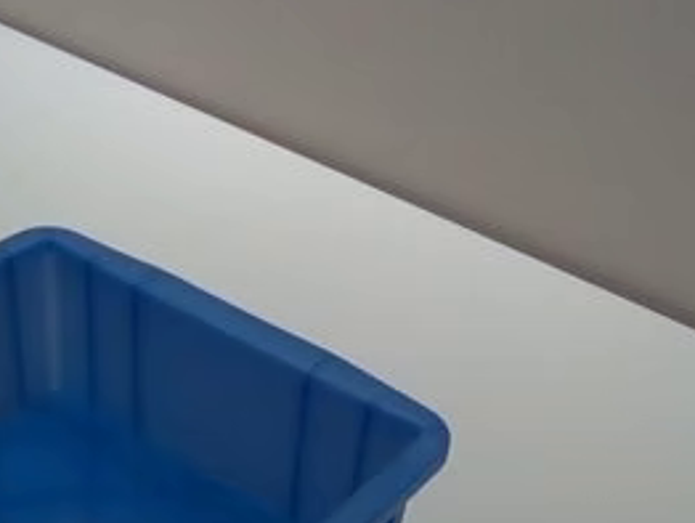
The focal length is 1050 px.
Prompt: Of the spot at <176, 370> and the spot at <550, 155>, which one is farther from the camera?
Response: the spot at <550, 155>

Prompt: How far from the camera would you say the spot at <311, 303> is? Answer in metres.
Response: 0.496 metres

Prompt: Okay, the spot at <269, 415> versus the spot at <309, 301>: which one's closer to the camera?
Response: the spot at <269, 415>

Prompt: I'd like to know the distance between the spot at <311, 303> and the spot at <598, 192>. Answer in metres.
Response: 0.158 metres

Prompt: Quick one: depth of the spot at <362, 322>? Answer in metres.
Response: 0.487 metres

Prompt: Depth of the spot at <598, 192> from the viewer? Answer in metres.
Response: 0.531 metres

